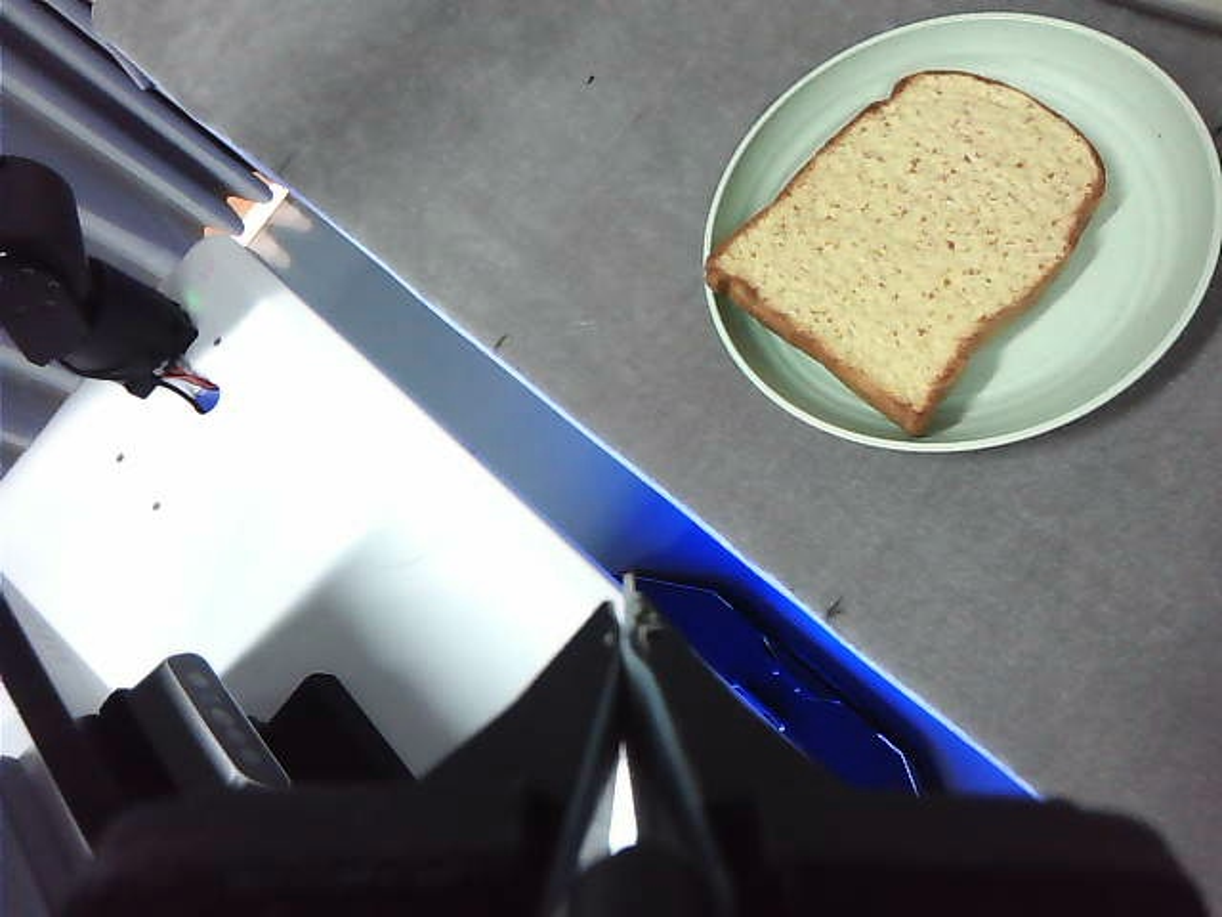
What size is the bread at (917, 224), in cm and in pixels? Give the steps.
True span ≈ 14.0 cm
Opposite edges: (809, 353), (1028, 95)
Span in pixels = √((1028 − 809)² + (353 − 95)²) = 338 px
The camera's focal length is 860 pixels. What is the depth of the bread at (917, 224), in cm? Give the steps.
Distance = focal length × true span / span in pixels = 860 × 14.0 / 338 = 35.6 cm
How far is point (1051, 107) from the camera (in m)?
0.37
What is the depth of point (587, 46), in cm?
48.1
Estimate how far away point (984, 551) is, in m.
0.33
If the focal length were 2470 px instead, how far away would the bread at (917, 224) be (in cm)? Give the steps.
Distance = focal length × true span / span in pixels = 2470 × 14.0 / 338 = 102.3 cm
